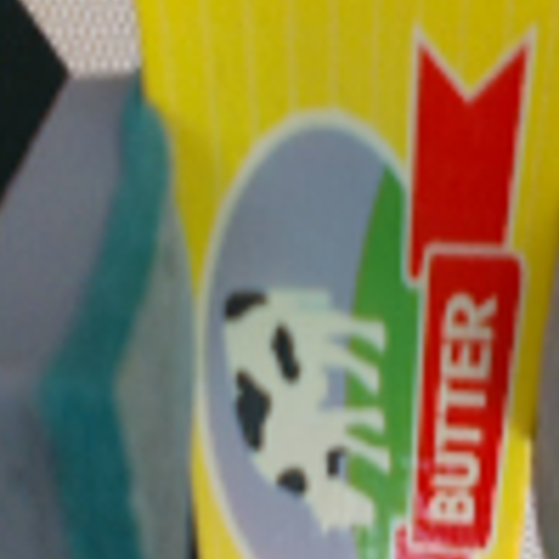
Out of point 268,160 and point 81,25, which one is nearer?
point 268,160

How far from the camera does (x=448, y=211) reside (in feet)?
0.226

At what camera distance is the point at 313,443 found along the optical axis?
0.261 feet

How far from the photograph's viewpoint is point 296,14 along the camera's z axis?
6.3cm

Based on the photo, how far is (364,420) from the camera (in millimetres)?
78

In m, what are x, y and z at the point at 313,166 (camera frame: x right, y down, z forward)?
(0.003, -0.008, 0.068)

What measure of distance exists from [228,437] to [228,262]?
0.017 meters

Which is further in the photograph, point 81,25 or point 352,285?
point 81,25

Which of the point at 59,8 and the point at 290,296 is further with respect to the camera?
the point at 59,8

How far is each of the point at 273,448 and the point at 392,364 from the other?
0.053 ft

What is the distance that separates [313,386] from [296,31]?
0.029 metres

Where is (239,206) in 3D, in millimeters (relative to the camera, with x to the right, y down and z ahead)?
(-4, -6, 70)

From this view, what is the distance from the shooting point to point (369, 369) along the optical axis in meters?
0.076

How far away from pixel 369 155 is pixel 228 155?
1.4 cm

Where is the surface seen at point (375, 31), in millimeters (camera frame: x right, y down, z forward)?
(9, -17, 63)

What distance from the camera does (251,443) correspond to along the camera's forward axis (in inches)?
3.16

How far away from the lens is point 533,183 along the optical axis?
67 mm

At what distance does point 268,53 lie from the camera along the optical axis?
0.213ft

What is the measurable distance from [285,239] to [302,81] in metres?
0.012

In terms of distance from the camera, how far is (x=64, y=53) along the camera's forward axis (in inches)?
7.17

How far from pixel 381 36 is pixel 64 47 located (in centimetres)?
13.8
